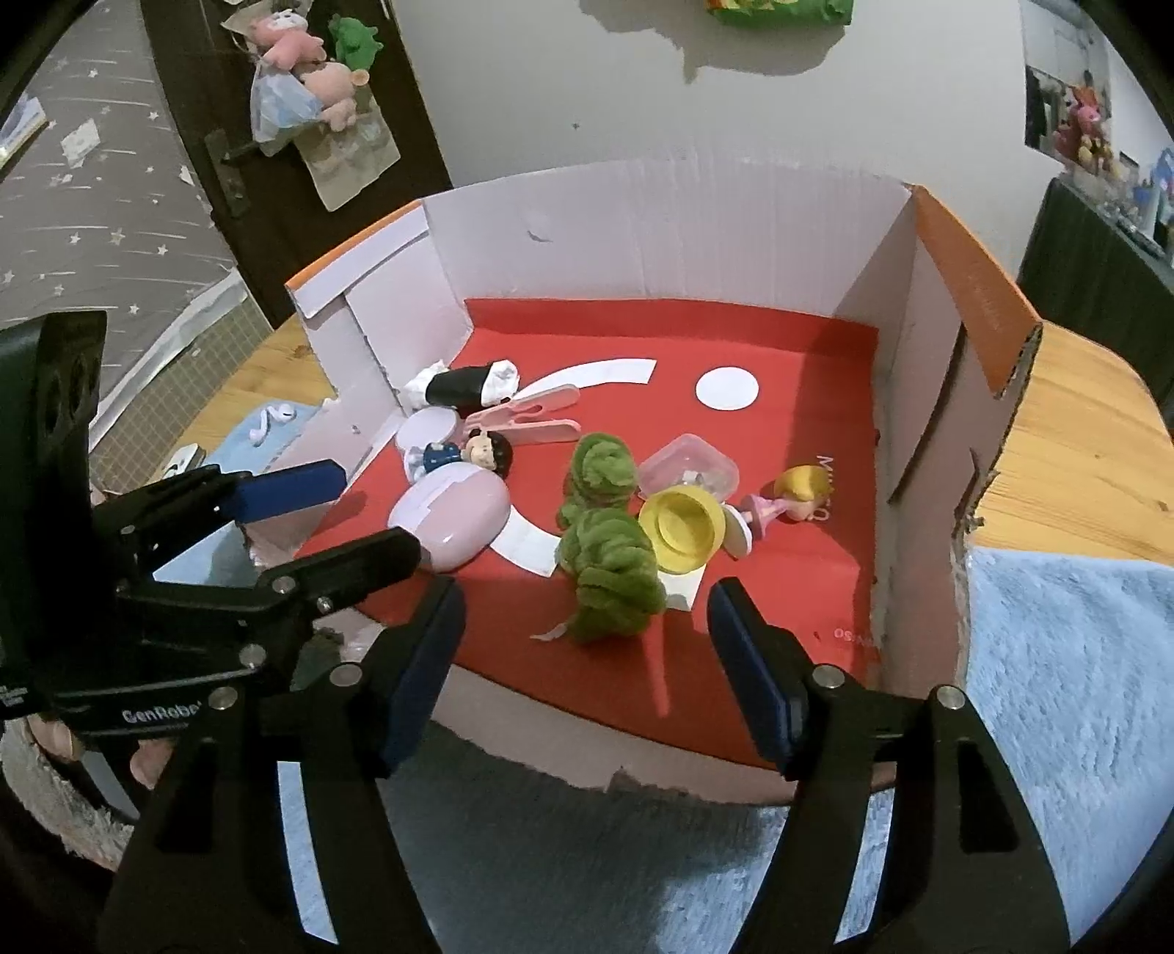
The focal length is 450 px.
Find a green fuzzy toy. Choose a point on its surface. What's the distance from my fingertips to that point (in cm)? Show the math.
Where the fingertips would meet: pixel (586, 593), depth ≈ 12.9 cm
Green fuzzy toy: pixel (601, 478), depth ≈ 16.4 cm
Ahead = object depth − fingertip depth = 16.4 − 12.9 = 3.5 cm
Right of the fingertips ≈ 0.6 cm
Down from the fingertips ≈ -3.3 cm
Total distance = √(ahead² + right² + down²) = √(3.5² + 0.6² + (-3.3)²) = 4.8 cm
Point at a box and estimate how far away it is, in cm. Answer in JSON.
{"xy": [886, 339], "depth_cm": 18.6}
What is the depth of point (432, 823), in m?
0.12
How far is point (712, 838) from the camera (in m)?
0.10
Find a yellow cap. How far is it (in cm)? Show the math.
Location: (682, 521)
Edges: (668, 488), (703, 565)
Size in the image = √((703 − 668)² + (565 − 488)²) = 85 px
Real size ≈ 3.1 cm
Distance from the camera = focal length × real size / size in the image = 450 × 3.1 / 85 = 16.4 cm
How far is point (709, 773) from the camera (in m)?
0.09
